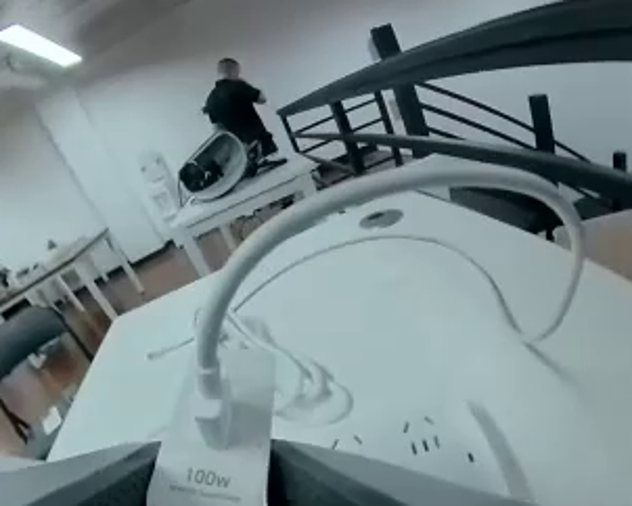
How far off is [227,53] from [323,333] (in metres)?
3.686

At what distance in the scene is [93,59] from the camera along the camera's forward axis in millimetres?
2696

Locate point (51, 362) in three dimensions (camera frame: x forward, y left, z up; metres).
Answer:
(2.192, 2.486, -1.037)

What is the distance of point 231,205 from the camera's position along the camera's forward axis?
1095 millimetres

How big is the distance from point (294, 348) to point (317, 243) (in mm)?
224

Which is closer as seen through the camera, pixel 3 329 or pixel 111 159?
pixel 3 329

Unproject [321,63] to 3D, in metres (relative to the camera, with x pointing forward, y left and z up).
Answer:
(3.330, -0.141, 2.078)

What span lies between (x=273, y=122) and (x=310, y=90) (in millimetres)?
546

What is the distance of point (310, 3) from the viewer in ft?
10.028

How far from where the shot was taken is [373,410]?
0.695ft

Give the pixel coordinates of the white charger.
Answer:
[204, 496]

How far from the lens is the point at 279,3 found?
9.823 ft

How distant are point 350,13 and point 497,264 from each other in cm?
388.4

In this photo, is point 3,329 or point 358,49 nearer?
point 3,329

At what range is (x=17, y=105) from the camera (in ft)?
8.292

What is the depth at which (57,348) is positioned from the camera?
241.6 cm

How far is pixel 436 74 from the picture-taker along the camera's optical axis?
0.622 meters

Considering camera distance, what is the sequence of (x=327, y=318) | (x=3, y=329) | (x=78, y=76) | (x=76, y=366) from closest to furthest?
1. (x=327, y=318)
2. (x=3, y=329)
3. (x=76, y=366)
4. (x=78, y=76)
